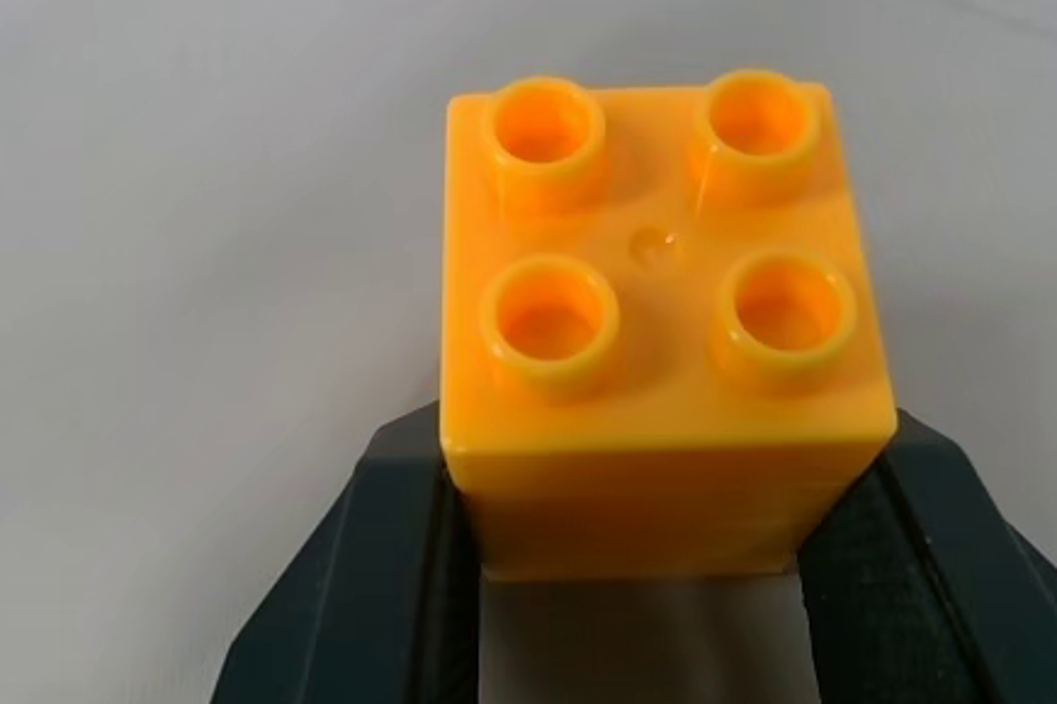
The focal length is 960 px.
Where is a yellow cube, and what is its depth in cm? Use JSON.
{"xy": [664, 379], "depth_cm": 7.2}
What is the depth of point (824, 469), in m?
0.074
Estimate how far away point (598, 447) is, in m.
0.070
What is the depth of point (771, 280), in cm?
7.3
